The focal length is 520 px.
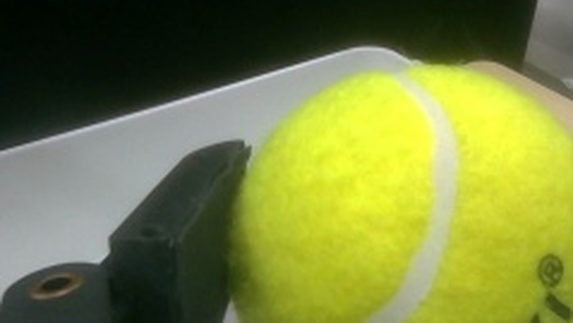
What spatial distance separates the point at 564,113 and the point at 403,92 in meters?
0.452

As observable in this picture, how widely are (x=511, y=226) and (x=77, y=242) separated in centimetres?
26.7

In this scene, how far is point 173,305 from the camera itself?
2.57 inches

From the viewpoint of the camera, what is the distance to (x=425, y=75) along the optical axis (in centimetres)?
7.6

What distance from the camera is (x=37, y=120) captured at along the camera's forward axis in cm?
112.7

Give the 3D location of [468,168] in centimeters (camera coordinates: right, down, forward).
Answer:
(2.2, 0.1, 6.0)

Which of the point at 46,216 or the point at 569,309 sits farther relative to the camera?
the point at 46,216

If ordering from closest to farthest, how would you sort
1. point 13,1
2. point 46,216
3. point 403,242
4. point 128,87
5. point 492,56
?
point 403,242
point 46,216
point 13,1
point 128,87
point 492,56

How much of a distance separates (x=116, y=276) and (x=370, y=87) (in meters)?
0.042

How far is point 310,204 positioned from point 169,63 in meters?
1.153

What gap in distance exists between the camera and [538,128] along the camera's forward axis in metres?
0.067

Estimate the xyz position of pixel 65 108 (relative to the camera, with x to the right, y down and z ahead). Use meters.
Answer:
(-0.443, -0.110, 1.134)

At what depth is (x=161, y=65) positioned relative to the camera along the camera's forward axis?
1.166m

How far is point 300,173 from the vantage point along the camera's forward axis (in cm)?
6.9

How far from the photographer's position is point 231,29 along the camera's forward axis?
3.890ft

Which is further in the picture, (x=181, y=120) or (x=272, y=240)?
(x=181, y=120)

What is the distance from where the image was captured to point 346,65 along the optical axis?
316 mm

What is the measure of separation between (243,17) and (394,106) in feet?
3.806

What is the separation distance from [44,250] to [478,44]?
135.0 cm

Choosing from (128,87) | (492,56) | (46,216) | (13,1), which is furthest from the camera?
(492,56)

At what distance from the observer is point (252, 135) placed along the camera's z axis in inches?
12.14

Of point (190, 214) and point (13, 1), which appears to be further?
point (13, 1)

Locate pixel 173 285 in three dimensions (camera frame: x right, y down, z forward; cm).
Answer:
(-1.3, 1.4, 6.4)
